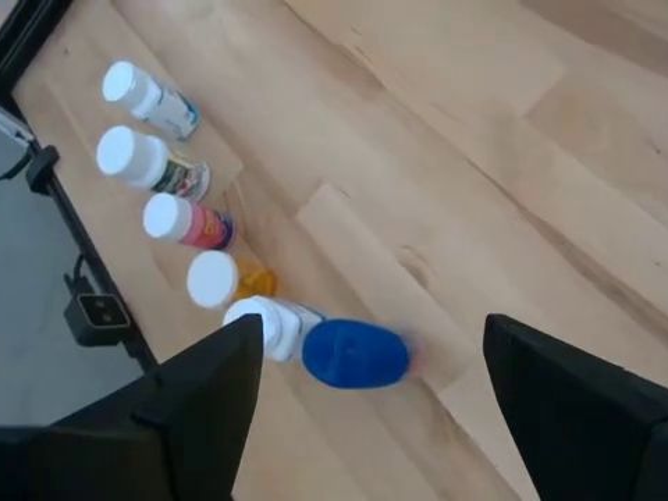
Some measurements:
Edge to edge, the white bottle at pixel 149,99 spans 3.8 cm.
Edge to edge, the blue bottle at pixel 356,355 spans 3.8 cm.
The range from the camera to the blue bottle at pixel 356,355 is 26.4 cm.
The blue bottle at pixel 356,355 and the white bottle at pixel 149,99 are 31.5 cm apart.
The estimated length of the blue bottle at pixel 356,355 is 6.4 cm.
